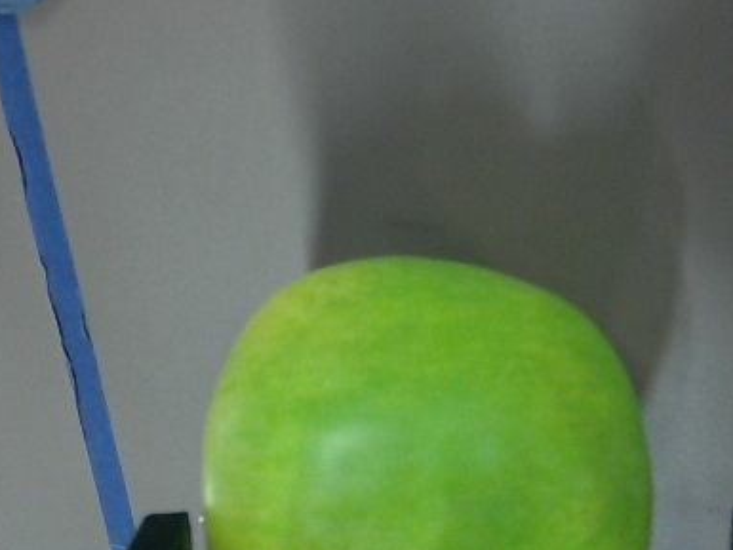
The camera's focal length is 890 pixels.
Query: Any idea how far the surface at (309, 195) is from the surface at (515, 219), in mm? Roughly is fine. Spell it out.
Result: forty-six millimetres
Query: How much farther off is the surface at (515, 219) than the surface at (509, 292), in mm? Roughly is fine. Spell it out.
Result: twenty-five millimetres
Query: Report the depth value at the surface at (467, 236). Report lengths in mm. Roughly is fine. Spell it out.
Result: one hundred ninety-one millimetres
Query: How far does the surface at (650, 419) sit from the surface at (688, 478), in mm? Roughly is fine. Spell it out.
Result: seventeen millimetres
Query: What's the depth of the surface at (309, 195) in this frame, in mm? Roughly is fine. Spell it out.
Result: one hundred ninety-eight millimetres
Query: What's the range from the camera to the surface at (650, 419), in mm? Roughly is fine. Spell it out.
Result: one hundred ninety-six millimetres
